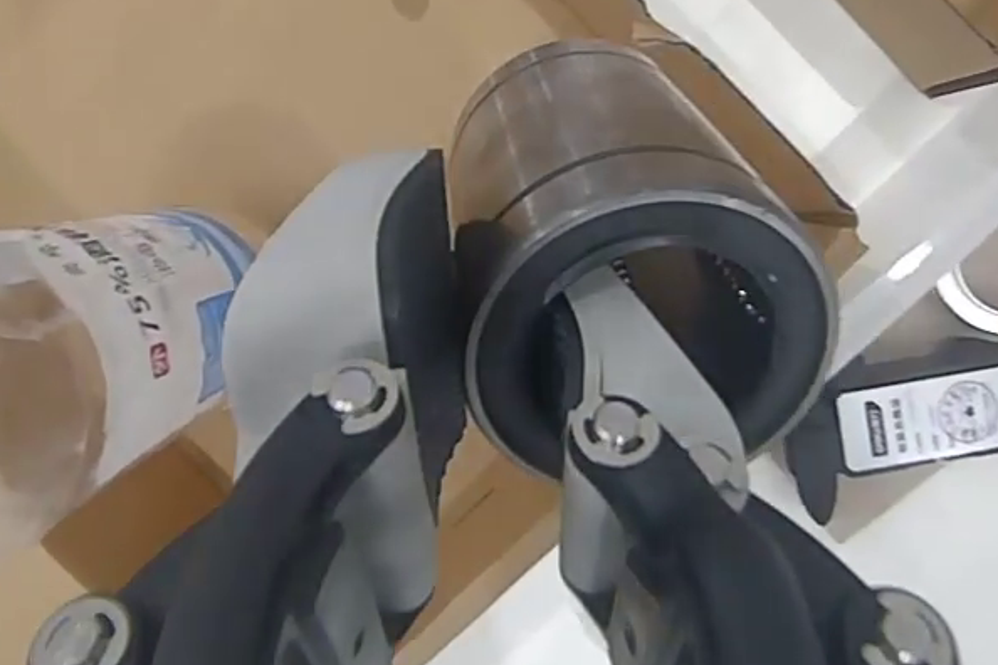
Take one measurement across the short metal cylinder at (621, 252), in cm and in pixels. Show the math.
Real span ≈ 5.0 cm
Endpoints: (461, 267), (806, 236)
Span in the image = √((806 − 461)² + (267 − 236)²) = 346 px
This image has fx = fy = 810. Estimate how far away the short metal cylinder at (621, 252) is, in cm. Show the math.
Depth = focal length × real span ÷ span in the image = 810 × 5.0 ÷ 346 = 11.7 cm
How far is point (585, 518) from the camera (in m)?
0.092
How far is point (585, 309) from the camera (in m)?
0.113
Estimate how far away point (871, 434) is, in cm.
23.9
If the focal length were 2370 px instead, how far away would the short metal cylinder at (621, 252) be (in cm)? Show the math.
Depth = focal length × real span ÷ span in the image = 2370 × 5.0 ÷ 346 = 34.2 cm
